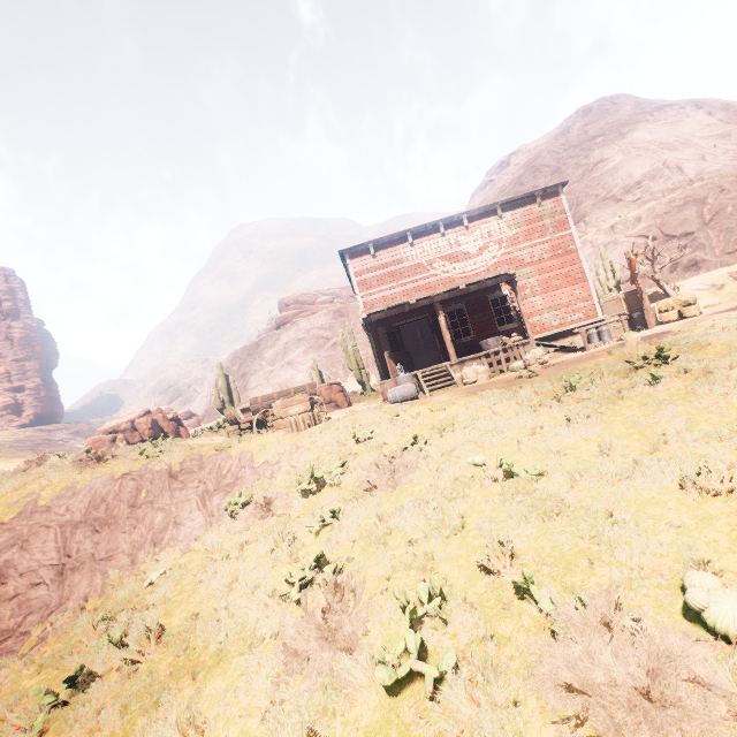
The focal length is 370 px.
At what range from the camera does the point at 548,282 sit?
16312 millimetres

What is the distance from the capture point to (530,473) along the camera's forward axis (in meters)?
5.84

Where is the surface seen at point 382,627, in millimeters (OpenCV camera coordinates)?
(168, 3023, 4309)

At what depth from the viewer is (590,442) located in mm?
6188

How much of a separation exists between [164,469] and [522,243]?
16284 millimetres

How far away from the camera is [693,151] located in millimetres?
35750

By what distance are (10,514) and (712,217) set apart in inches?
1490

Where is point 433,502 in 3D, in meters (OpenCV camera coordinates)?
(1.03, 2.13, 5.85)

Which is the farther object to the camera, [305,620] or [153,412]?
[153,412]

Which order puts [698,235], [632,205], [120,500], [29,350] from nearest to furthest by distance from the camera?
[120,500], [698,235], [632,205], [29,350]

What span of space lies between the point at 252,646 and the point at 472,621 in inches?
117

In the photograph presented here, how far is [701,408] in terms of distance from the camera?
5867 millimetres

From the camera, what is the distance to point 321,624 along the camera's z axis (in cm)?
435

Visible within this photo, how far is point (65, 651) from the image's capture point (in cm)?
622

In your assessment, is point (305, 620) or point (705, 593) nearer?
point (705, 593)

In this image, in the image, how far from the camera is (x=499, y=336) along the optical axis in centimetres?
1537

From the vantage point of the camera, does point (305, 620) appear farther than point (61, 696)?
No

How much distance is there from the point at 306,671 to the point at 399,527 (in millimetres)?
2400

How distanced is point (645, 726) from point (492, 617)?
5.59 ft

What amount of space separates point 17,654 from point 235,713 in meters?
5.37

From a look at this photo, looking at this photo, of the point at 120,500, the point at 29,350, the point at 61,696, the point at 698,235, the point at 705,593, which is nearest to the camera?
the point at 705,593

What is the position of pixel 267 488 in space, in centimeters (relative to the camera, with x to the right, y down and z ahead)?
(-257, 307, 941)

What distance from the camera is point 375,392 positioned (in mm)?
25578
